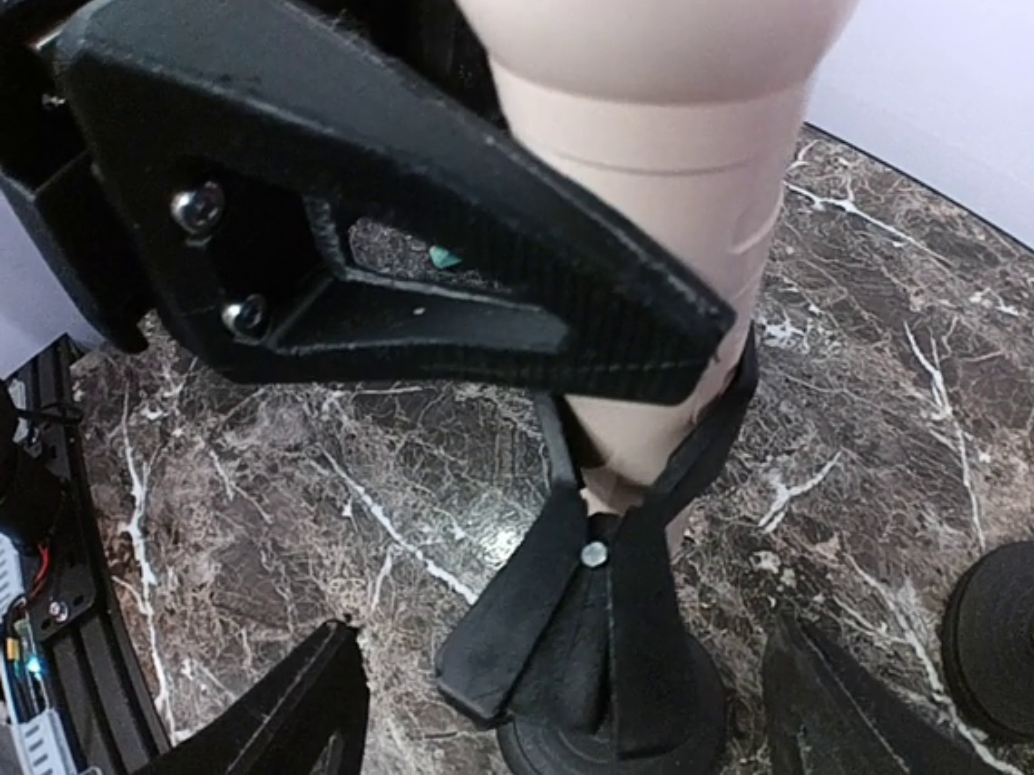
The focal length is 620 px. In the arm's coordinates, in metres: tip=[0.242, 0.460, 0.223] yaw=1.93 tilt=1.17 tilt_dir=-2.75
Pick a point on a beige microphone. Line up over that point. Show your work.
Beige microphone: at (655, 35)
Going straight down, the gripper lands at: (566, 656)
Offset right in the picture: about 0.013 m
Offset up in the picture: about 0.024 m
Picture right, in the arm's axes = (cos(yaw), sin(yaw)) = (cos(1.93), sin(1.93)) = (-0.352, 0.936)
Picture up, in the arm's axes = (-sin(yaw), cos(yaw)) = (-0.936, -0.352)
Move = offset right * picture right + offset up * picture up = 0.013 * (-0.352, 0.936) + 0.024 * (-0.936, -0.352) = (-0.027, 0.004) m
New position = tip + move = (0.242, 0.460) + (-0.027, 0.004) = (0.215, 0.464) m
Distance to move = sqrt((-0.027)^2 + 0.004^2) = 0.027 m
Already lined up (within 0.02 m)? 0.027 >= 0.02, so no
